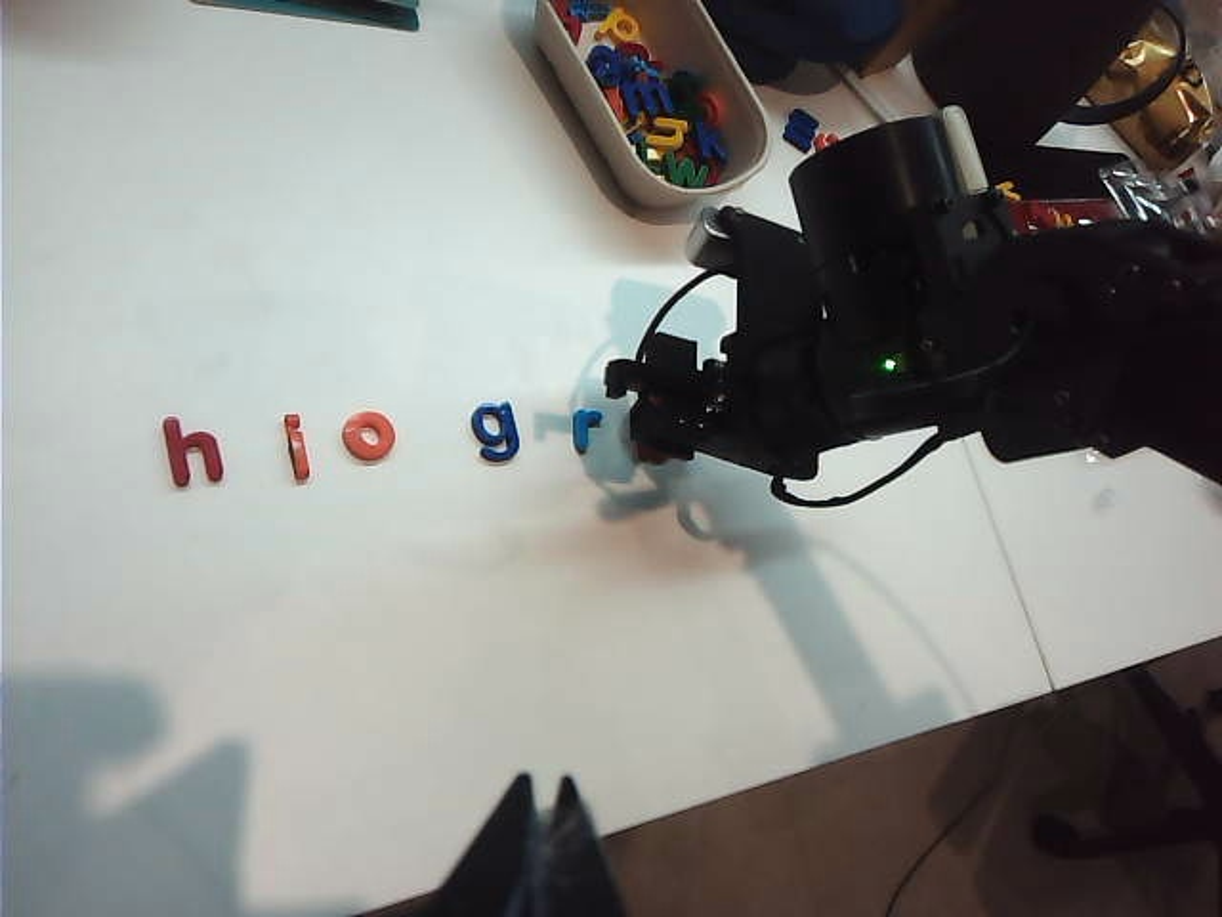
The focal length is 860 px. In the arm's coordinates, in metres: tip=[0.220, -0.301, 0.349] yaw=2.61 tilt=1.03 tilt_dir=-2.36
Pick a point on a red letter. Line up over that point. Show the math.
Red letter: at (363, 421)
Going straight down, the gripper lands at: (275, 871)
Gap right in the image ≈ -0.002 m
Gap up in the image ≈ 0.202 m
Image right, in the arm's axes = (cos(yaw), sin(yaw)) = (cos(2.61), sin(2.61)) = (-0.862, 0.507)
Image up, in the arm's axes = (-sin(yaw), cos(yaw)) = (-0.507, -0.862)
Move = gap right × image right + gap up × image up = -0.002 × (-0.862, 0.507) + 0.202 × (-0.507, -0.862) = (-0.101, -0.175) m
Goal = tip + move = (0.220, -0.301) + (-0.101, -0.175) = (0.119, -0.476) m
Distance to move = √((-0.101)² + (-0.175)²) = 0.202 m
Lined up before the move (within 0.02 m)? 0.202 ≥ 0.02, so no
